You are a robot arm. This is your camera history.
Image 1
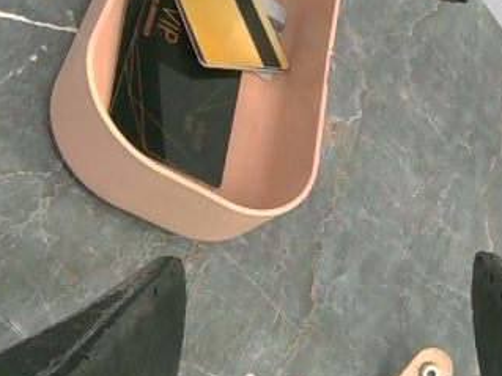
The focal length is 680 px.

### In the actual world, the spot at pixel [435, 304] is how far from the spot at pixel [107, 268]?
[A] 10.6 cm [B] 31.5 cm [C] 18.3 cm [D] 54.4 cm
[C] 18.3 cm

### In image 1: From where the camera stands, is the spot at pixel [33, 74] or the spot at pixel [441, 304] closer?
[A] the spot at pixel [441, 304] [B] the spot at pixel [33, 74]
[B] the spot at pixel [33, 74]

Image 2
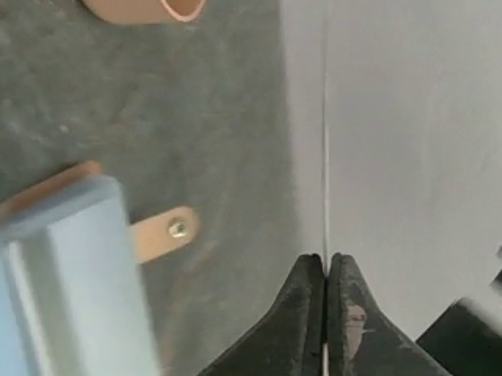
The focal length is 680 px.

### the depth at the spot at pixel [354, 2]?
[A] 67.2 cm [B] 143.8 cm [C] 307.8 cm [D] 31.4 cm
[A] 67.2 cm

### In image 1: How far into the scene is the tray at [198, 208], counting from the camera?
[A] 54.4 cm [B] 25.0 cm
[B] 25.0 cm

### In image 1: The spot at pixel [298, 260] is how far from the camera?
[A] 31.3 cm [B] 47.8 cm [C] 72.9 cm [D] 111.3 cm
[A] 31.3 cm

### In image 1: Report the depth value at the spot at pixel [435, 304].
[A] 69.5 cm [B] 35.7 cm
[B] 35.7 cm

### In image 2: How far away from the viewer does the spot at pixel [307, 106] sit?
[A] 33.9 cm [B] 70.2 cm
[B] 70.2 cm

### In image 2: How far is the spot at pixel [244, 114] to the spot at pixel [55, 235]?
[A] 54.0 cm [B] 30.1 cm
[B] 30.1 cm

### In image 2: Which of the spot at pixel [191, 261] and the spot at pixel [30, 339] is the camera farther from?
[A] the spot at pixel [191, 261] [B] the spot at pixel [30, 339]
[A] the spot at pixel [191, 261]

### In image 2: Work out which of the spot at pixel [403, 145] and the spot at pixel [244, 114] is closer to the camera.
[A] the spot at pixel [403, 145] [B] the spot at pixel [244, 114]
[B] the spot at pixel [244, 114]

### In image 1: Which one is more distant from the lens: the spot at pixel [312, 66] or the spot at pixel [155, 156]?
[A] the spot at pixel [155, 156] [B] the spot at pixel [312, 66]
[B] the spot at pixel [312, 66]

